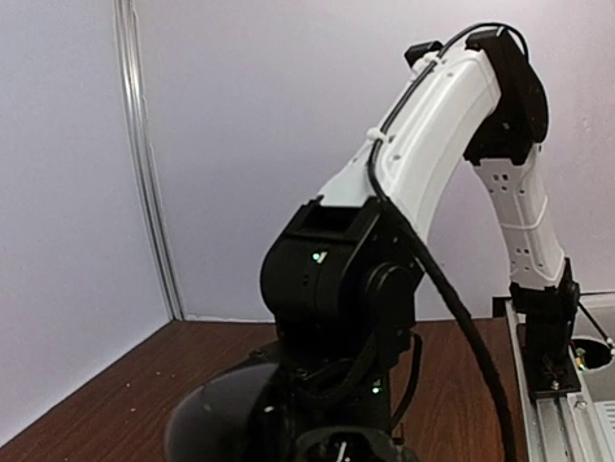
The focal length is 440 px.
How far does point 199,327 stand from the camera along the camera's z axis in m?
0.88

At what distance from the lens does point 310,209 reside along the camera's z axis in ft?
0.85

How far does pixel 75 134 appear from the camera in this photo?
2.516ft

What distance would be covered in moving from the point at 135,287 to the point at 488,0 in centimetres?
89.1

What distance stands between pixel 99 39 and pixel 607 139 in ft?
3.35

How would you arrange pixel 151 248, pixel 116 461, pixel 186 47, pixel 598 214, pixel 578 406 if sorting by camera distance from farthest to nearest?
pixel 151 248 → pixel 186 47 → pixel 598 214 → pixel 116 461 → pixel 578 406

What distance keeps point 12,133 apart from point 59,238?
0.683 feet

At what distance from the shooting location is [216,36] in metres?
0.82

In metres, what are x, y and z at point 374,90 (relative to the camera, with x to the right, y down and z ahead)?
(0.116, -0.251, 0.742)

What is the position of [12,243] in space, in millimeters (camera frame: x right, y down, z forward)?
(-494, 17, 617)

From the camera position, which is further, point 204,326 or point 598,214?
point 204,326

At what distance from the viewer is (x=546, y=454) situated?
14.15 inches

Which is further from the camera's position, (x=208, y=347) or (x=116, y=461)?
(x=208, y=347)

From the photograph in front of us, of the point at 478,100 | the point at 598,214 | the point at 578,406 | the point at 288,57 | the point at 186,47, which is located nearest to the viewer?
the point at 478,100

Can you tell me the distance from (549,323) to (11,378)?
811 millimetres

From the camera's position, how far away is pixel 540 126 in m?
0.34

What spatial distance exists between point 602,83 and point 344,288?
0.68 metres

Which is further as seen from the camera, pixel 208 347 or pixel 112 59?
pixel 112 59

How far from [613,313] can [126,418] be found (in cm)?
79.3

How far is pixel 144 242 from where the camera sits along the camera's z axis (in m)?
0.94

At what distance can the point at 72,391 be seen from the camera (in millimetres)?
686

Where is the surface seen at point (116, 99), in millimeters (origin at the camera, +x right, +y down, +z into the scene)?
(-425, -289, 875)

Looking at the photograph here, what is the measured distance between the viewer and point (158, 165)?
93.6 centimetres
